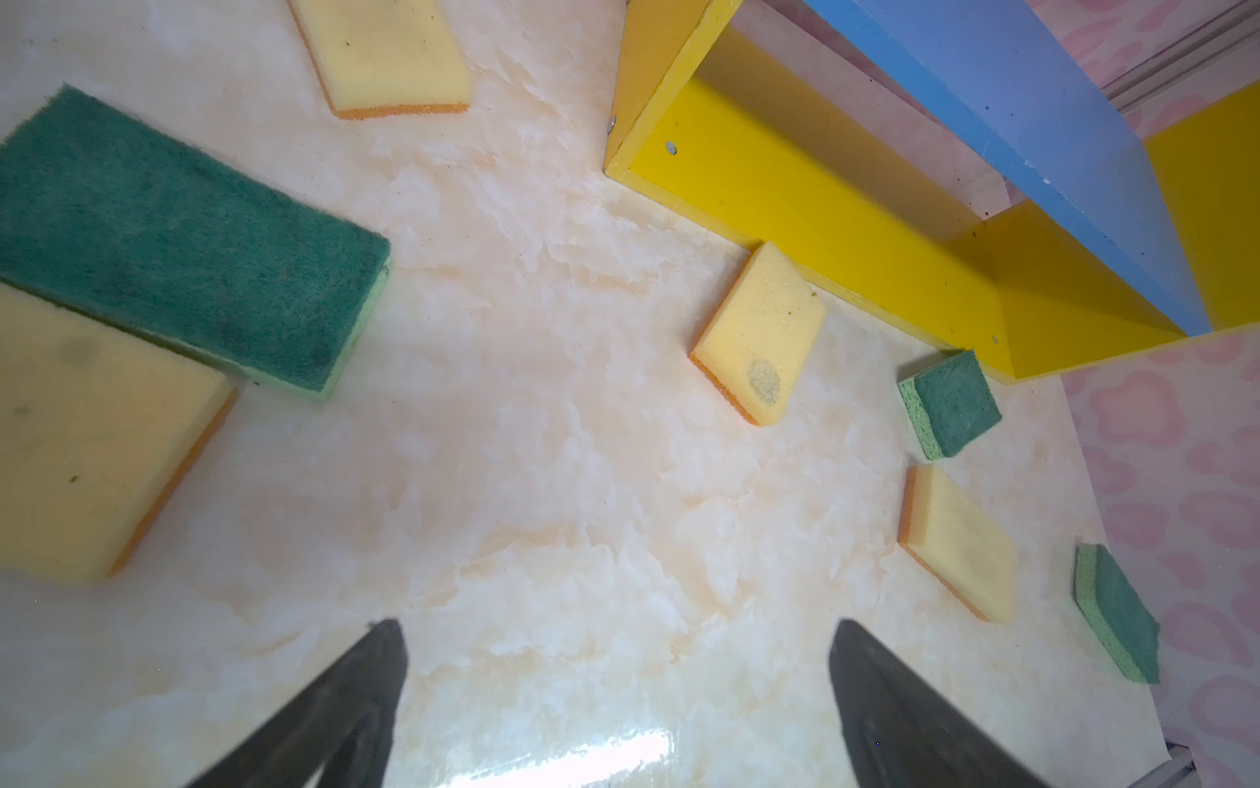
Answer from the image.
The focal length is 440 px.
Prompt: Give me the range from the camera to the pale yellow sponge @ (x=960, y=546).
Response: Maybe 34.2 centimetres.

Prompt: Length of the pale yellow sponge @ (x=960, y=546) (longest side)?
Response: 12.0 centimetres or so.

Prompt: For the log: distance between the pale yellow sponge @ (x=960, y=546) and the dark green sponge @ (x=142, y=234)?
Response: I get 50.3 centimetres.

